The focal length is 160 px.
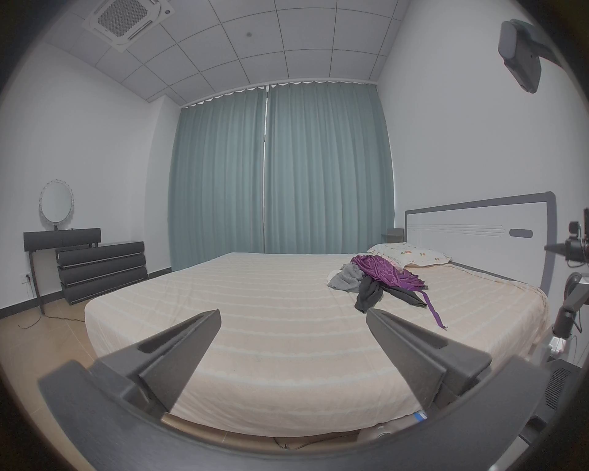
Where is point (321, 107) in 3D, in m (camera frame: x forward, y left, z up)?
(1.825, -0.379, 1.781)

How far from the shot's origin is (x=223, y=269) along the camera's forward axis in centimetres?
104.7

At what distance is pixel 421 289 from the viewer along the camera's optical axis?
0.588 m

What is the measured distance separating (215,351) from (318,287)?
52.4 cm

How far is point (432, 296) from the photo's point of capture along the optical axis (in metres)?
0.510

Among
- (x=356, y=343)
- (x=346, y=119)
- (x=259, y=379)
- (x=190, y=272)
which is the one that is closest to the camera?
(x=259, y=379)

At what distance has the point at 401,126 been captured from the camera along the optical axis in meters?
1.403

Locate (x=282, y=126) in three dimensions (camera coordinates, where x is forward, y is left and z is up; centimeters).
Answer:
(189.4, 14.9, 146.7)

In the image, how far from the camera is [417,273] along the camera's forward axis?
814 millimetres

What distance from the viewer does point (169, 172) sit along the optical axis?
208.6cm

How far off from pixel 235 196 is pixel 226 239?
593 millimetres

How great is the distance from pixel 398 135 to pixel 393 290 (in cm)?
188.8

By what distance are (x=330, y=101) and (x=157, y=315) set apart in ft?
9.053

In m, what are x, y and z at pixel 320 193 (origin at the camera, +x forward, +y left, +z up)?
(1.918, -0.326, 0.520)

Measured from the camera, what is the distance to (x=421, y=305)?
457 mm

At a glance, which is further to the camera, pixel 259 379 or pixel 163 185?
pixel 163 185

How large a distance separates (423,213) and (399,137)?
1.009 metres

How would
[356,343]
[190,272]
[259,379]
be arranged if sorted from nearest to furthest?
[259,379] < [356,343] < [190,272]

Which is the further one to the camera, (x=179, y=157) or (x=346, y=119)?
(x=179, y=157)

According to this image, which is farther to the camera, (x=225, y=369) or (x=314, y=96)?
(x=314, y=96)

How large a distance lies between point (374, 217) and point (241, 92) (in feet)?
9.047

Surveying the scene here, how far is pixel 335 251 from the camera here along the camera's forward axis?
1.949 meters

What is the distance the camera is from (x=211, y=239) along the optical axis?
210.0 cm
